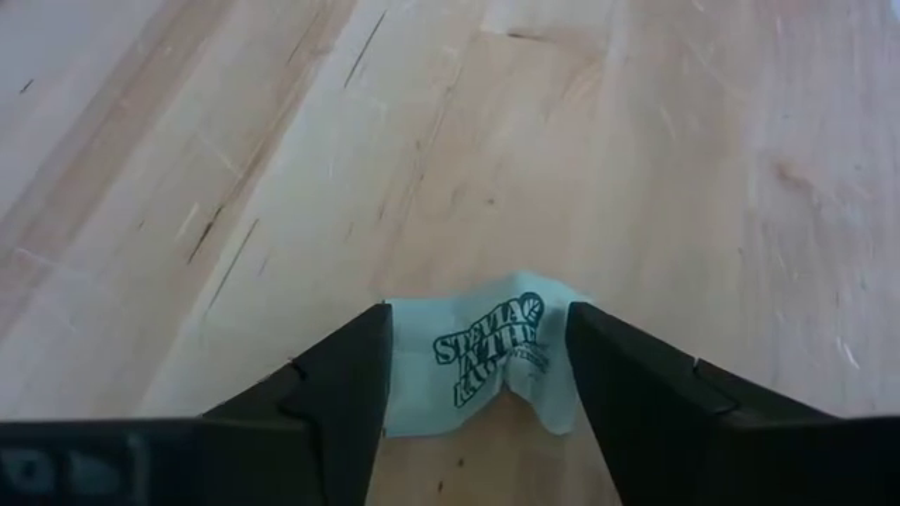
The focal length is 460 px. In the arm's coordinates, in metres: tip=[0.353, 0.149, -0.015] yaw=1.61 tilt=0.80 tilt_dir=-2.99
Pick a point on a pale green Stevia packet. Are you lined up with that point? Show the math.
Pale green Stevia packet: pixel (478, 357)
Going straight down, the gripper lands at: (491, 329)
Error right in the image: about -0.003 m
Error up in the image: about -0.008 m
Image right, in the arm's axes = (cos(yaw), sin(yaw)) = (cos(1.61), sin(1.61)) = (-0.039, 0.999)
Image up, in the arm's axes = (-sin(yaw), cos(yaw)) = (-0.999, -0.039)
Move = error right * image right + error up * image up = -0.003 * (-0.039, 0.999) + (-0.008) * (-0.999, -0.039) = (0.008, -0.003) m
New position = tip + move = (0.353, 0.149) + (0.008, -0.003) = (0.361, 0.146) m
Length of the move = sqrt(0.008^2 + (-0.003)^2) = 0.009 m
Lined up (within 0.02 m)? 0.009 < 0.02, so yes
